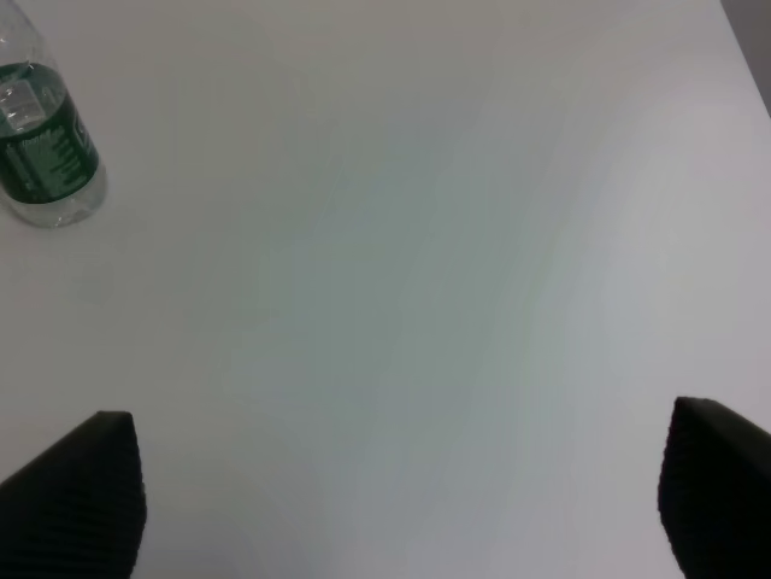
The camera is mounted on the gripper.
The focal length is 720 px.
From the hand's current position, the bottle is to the left.
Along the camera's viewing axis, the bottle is 35.3 centimeters out.
